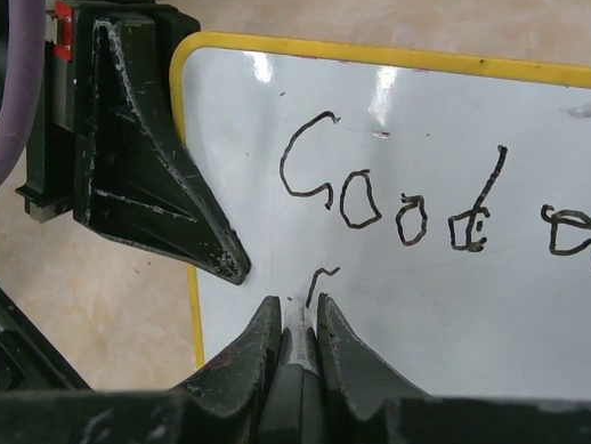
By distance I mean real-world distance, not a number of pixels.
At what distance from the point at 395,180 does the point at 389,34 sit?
236mm

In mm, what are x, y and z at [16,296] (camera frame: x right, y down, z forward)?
(-237, 63, 384)

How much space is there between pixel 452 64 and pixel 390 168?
4.1 cm

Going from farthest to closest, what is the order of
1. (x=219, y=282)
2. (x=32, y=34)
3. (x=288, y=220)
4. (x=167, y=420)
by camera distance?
(x=219, y=282)
(x=288, y=220)
(x=32, y=34)
(x=167, y=420)

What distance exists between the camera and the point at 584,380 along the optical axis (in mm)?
158

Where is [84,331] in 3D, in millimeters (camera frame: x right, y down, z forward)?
(-164, 86, 350)

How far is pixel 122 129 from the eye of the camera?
197mm

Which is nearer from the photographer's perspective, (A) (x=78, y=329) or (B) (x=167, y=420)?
(B) (x=167, y=420)

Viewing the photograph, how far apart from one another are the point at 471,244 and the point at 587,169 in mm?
44

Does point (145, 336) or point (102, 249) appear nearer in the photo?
point (145, 336)

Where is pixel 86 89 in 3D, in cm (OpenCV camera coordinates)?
(-8.2, -5.2, 18.1)

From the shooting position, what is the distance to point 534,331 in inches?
6.33

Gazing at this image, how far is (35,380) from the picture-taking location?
13.43 inches

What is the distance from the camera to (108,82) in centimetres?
18.3

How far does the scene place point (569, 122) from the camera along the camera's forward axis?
0.440 ft

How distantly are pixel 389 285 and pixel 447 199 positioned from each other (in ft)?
0.15

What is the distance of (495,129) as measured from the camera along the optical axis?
0.475ft

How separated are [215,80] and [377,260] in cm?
9.9

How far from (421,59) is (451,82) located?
1.2 cm

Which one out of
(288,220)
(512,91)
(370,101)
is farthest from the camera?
(288,220)

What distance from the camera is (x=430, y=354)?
186 mm

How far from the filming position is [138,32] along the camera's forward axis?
0.18 m

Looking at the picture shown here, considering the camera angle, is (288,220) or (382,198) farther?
(288,220)
